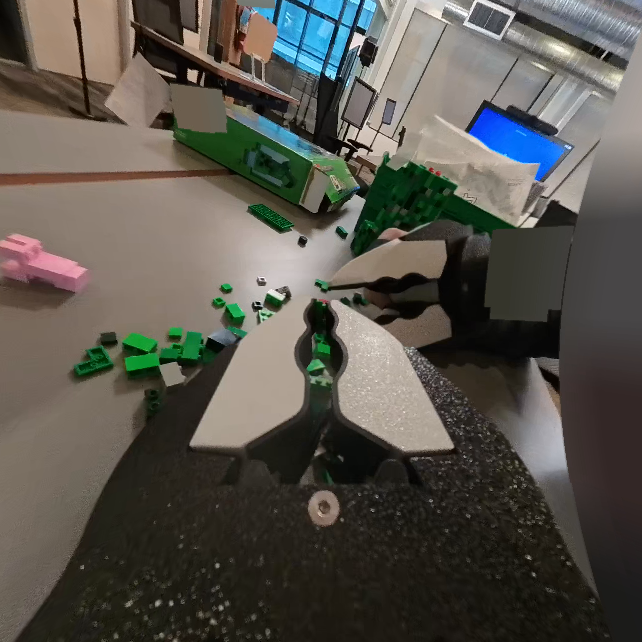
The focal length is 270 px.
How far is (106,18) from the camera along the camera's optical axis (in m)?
2.83

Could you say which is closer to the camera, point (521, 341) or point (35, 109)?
point (521, 341)

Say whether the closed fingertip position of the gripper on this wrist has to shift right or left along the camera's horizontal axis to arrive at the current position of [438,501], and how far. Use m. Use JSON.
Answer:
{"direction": "right", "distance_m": 0.022}

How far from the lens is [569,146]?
405.8 centimetres

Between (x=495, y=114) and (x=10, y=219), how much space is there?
578.5 cm

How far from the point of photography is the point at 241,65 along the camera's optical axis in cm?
300.4

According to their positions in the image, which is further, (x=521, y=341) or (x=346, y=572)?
(x=521, y=341)

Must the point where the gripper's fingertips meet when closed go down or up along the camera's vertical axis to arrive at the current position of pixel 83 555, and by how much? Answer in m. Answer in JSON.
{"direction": "down", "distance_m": 0.050}

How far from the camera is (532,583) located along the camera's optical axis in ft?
0.14

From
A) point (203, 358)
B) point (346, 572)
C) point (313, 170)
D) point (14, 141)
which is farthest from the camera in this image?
point (313, 170)

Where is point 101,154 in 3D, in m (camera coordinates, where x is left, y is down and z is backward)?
(0.280, -0.212, -0.343)

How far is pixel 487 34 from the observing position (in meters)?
4.17

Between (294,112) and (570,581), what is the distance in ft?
19.64

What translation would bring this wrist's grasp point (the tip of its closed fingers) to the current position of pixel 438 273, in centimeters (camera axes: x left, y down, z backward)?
(-8.0, -2.3, -4.0)

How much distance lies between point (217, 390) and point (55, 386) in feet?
0.41

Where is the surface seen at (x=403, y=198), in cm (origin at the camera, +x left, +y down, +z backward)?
(-10.6, -15.7, -34.7)

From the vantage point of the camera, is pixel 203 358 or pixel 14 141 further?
pixel 14 141

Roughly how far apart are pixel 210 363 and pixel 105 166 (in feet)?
1.26

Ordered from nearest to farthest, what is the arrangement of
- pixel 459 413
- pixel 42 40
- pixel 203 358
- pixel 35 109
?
pixel 459 413 → pixel 203 358 → pixel 35 109 → pixel 42 40

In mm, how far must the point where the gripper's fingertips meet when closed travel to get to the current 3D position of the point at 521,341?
305

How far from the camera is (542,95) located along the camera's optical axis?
4.41 m

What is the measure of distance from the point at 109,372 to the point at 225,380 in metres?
0.12

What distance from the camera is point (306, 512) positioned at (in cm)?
4.9

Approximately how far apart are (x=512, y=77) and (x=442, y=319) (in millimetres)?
6588

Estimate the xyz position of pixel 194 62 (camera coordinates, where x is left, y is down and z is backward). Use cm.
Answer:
(89.8, -183.8, -191.7)

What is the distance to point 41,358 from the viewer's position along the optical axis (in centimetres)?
14.6

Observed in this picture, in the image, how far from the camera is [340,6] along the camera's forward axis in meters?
4.21
